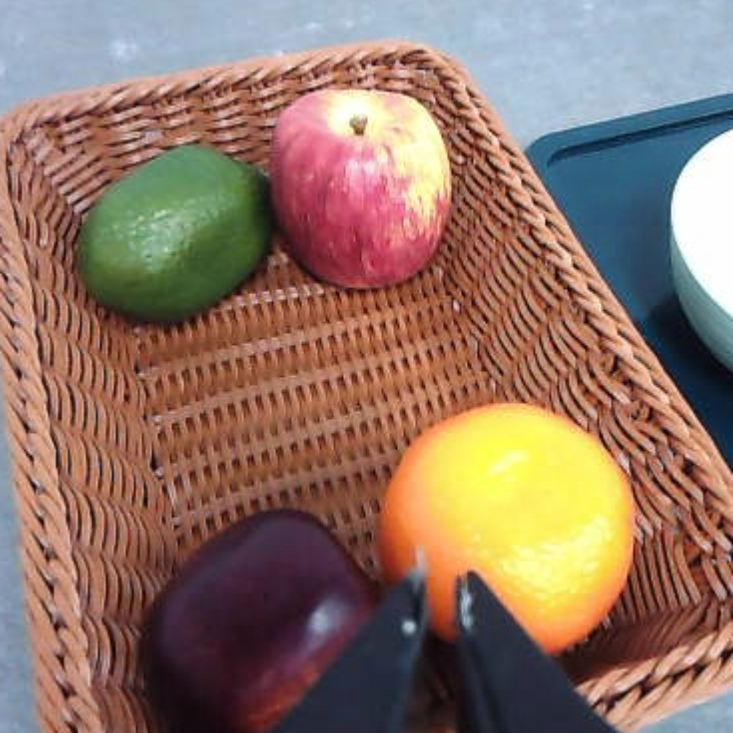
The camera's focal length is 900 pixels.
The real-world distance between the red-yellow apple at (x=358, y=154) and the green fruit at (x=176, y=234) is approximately 7 cm.
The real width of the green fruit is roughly 5 cm.
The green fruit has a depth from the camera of 33 cm.
